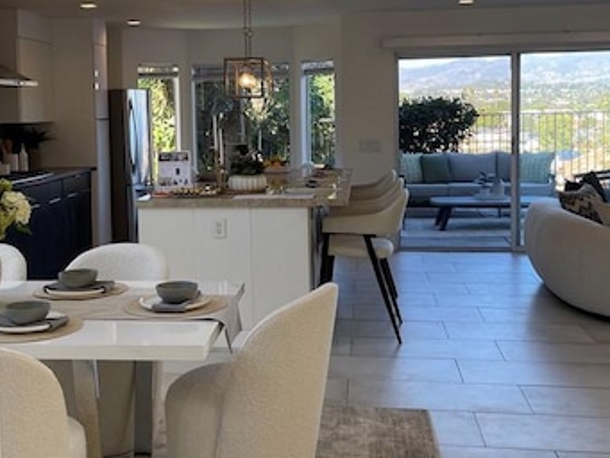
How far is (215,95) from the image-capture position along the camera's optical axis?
34.5ft

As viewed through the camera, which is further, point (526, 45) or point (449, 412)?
point (526, 45)

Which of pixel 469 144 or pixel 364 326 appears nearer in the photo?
pixel 364 326

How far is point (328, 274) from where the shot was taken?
5877 millimetres

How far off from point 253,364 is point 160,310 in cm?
40

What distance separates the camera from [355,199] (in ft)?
22.8

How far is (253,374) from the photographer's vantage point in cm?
279

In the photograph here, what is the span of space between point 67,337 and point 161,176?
3.26 metres

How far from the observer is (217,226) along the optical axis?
5.36m

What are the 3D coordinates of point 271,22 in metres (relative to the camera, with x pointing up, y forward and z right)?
(2.37, 9.47, -0.39)

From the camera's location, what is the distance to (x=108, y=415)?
3625 millimetres

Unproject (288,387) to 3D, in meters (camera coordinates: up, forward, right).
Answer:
(-0.52, 2.85, -0.06)

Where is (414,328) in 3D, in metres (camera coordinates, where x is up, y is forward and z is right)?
(-0.66, 5.76, 0.72)

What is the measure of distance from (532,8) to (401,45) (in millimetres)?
1342

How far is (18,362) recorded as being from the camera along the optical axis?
2219 millimetres

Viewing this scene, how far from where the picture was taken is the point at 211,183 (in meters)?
6.21

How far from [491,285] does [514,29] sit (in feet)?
9.44

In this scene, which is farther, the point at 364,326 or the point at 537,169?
the point at 537,169

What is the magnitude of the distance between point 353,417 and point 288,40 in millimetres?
6770

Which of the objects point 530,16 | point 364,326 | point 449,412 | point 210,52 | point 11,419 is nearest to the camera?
point 11,419

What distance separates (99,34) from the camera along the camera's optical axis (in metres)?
8.62

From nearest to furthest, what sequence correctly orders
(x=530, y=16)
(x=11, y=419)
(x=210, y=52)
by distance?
(x=11, y=419) < (x=530, y=16) < (x=210, y=52)

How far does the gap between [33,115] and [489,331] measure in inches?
186
